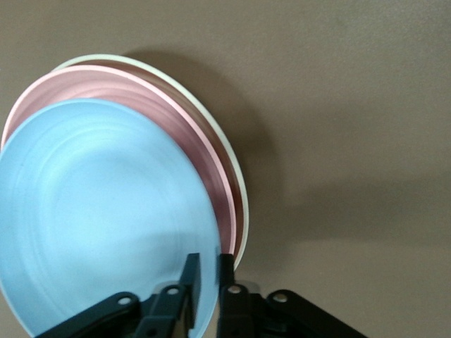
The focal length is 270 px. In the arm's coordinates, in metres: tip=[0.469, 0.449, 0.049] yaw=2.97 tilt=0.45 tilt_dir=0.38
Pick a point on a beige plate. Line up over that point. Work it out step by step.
Beige plate: pixel (244, 201)
Spot straight below the gripper: (209, 268)
Offset right in the image ≈ 0.008 m
Offset up in the image ≈ 0.029 m
Image right, in the arm's axes = (cos(yaw), sin(yaw)) = (cos(2.97), sin(2.97)) = (-0.985, 0.171)
Image up, in the arm's axes = (-sin(yaw), cos(yaw)) = (-0.171, -0.985)
Move = offset right × image right + offset up × image up = 0.008 × (-0.985, 0.171) + 0.029 × (-0.171, -0.985) = (-0.013, -0.027) m
Goal = tip + move = (0.469, 0.449) + (-0.013, -0.027) = (0.456, 0.422) m
Distance to move = √((-0.013)² + (-0.027)²) = 0.030 m
Lined up before the move (within 0.02 m)? 0.030 ≥ 0.02, so no
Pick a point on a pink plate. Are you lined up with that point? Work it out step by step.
Pink plate: pixel (140, 88)
Spot straight below the gripper: (209, 268)
Offset right in the image ≈ -0.055 m
Offset up in the image ≈ 0.103 m
Image right, in the arm's axes = (cos(yaw), sin(yaw)) = (cos(2.97), sin(2.97)) = (-0.985, 0.171)
Image up, in the arm's axes = (-sin(yaw), cos(yaw)) = (-0.171, -0.985)
Move = offset right × image right + offset up × image up = -0.055 × (-0.985, 0.171) + 0.103 × (-0.171, -0.985) = (0.037, -0.111) m
Goal = tip + move = (0.469, 0.449) + (0.037, -0.111) = (0.506, 0.338) m
Distance to move = √(0.037² + (-0.111)²) = 0.117 m
Lined up (within 0.02 m)? 0.117 ≥ 0.02, so no
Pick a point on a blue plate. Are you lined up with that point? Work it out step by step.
Blue plate: pixel (99, 211)
Spot straight below the gripper: (209, 268)
Offset right in the image ≈ -0.089 m
Offset up in the image ≈ 0.019 m
Image right, in the arm's axes = (cos(yaw), sin(yaw)) = (cos(2.97), sin(2.97)) = (-0.985, 0.171)
Image up, in the arm's axes = (-sin(yaw), cos(yaw)) = (-0.171, -0.985)
Move = offset right × image right + offset up × image up = -0.089 × (-0.985, 0.171) + 0.019 × (-0.171, -0.985) = (0.084, -0.034) m
Goal = tip + move = (0.469, 0.449) + (0.084, -0.034) = (0.553, 0.415) m
Distance to move = √(0.084² + (-0.034)²) = 0.091 m
Lined up (within 0.02 m)? 0.091 ≥ 0.02, so no
